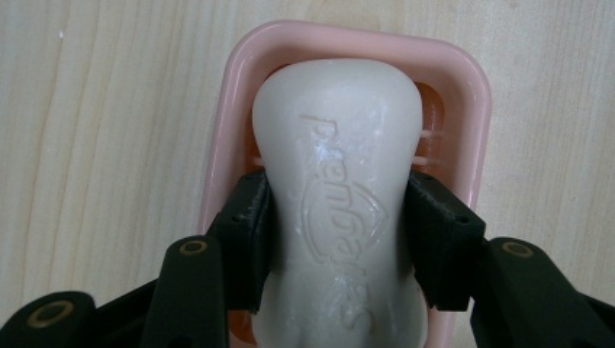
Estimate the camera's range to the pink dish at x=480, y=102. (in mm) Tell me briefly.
Approximately 96 mm.
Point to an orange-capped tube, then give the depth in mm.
I can't tell, because I don't see any orange-capped tube.
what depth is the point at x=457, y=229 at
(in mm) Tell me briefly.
Approximately 68 mm.
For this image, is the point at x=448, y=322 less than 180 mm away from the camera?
yes
